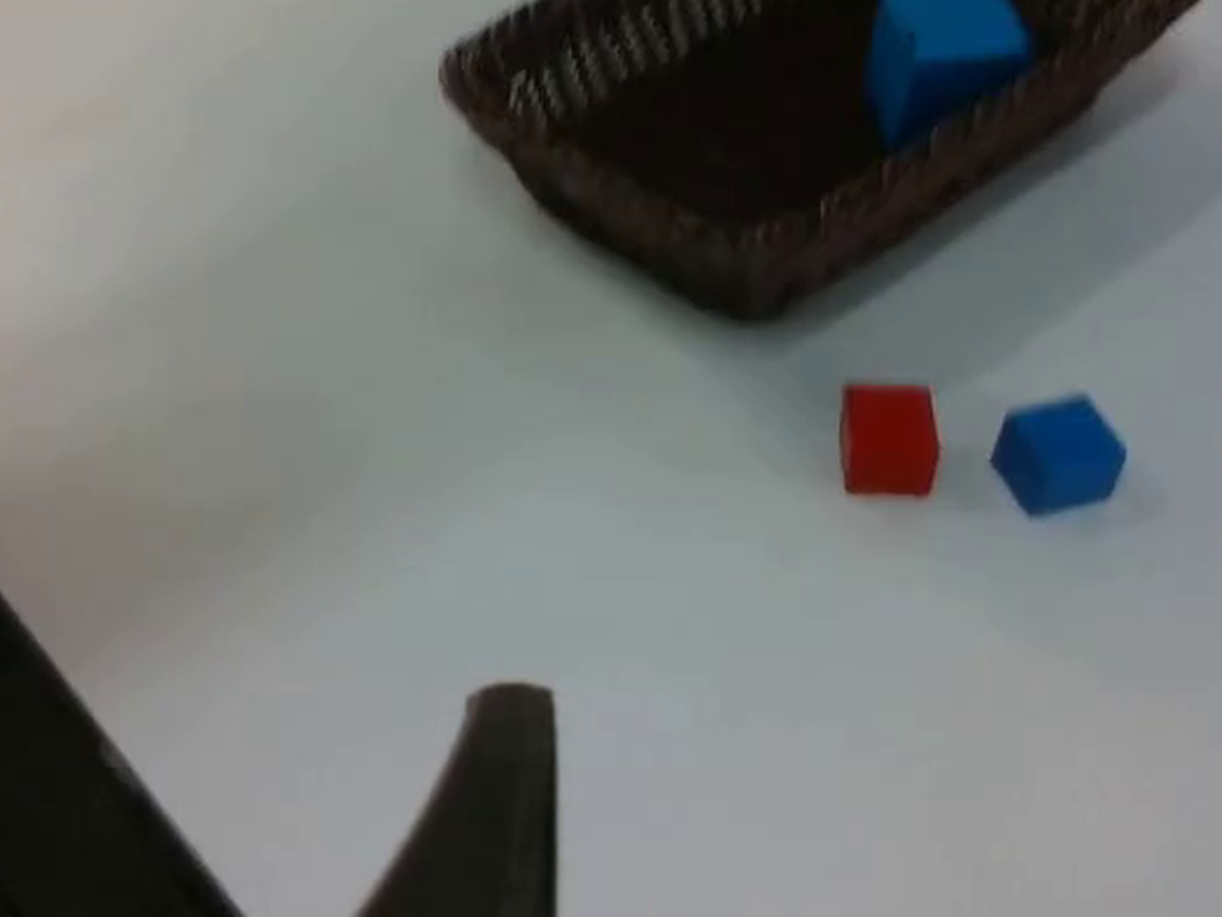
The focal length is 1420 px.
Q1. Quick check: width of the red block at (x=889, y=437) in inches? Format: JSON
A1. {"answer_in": 1.2}

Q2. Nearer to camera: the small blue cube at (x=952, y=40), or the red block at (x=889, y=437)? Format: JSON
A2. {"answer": "red block"}

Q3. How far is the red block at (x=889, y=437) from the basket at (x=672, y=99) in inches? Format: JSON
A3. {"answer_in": 9.1}

